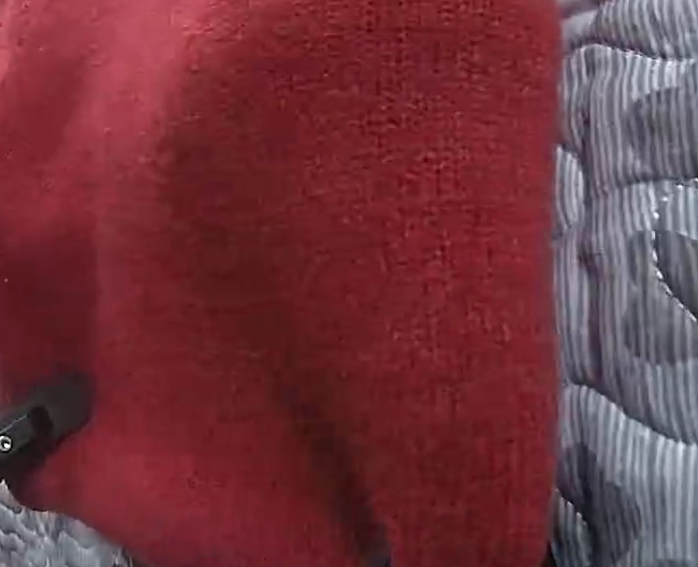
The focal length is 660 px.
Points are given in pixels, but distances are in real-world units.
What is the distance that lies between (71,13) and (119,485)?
155 mm

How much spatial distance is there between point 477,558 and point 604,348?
0.043 metres

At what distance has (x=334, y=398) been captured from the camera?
0.383ft

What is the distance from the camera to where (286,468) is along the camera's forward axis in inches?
5.23

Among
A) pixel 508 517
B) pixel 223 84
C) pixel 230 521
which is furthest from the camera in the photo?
pixel 230 521

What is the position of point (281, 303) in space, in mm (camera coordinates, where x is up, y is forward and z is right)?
(-4, 124, -13)

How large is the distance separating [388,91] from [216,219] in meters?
0.043

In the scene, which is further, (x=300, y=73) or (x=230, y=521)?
(x=230, y=521)

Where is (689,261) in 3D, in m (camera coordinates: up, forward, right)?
(0.005, 0.099, 0.056)

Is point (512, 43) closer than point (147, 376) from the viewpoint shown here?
Yes

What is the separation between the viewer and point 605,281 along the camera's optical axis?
0.360 feet

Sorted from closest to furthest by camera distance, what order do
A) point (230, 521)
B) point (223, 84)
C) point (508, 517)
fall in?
point (508, 517) < point (223, 84) < point (230, 521)

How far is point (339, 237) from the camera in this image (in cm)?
11.3

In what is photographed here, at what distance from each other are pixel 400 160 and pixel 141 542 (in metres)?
0.129

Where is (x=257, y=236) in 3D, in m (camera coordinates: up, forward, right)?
(0.009, 0.124, -0.017)

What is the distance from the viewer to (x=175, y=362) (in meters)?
0.154

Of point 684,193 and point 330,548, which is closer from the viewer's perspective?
point 684,193

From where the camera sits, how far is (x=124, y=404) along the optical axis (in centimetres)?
17.7

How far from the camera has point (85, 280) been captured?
0.628ft

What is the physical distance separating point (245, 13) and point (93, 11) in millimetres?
105

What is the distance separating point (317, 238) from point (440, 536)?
0.180ft

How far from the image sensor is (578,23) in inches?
4.70

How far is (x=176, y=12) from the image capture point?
0.461 ft
